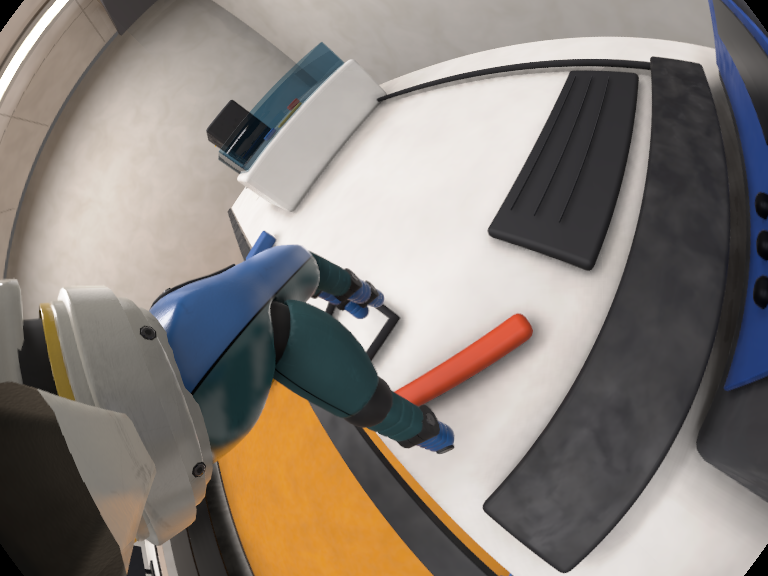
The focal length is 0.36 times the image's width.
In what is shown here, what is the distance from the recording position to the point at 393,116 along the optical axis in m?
0.775

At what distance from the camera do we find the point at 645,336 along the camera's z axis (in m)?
0.150

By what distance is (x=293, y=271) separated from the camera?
0.344ft

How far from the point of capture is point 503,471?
0.215 meters

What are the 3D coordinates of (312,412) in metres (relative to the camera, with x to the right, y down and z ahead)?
(-0.440, 0.766, 1.555)

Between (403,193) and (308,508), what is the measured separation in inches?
66.61

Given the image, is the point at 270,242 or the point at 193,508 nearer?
the point at 193,508

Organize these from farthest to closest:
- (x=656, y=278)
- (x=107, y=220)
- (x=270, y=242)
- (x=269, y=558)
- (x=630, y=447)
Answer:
(x=107, y=220), (x=269, y=558), (x=270, y=242), (x=656, y=278), (x=630, y=447)

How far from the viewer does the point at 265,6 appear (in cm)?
181.2

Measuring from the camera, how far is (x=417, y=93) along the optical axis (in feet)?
2.486

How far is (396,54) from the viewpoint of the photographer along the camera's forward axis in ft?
6.676

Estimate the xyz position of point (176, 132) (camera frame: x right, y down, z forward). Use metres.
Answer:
(-2.777, -2.081, 2.573)

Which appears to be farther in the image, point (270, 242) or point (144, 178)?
point (144, 178)

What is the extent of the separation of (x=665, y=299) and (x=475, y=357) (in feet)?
0.647

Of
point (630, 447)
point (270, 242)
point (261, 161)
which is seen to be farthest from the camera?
point (270, 242)

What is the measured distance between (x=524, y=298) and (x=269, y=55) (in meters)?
4.572

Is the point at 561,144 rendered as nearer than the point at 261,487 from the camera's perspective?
Yes

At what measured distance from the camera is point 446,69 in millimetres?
726

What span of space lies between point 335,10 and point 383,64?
0.805 metres

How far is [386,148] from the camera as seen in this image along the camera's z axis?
684mm

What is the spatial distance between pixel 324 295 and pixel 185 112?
4.230 meters

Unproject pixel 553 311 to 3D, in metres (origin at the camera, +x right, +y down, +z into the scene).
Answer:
(0.180, 0.025, 0.257)

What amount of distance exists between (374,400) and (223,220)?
4181mm
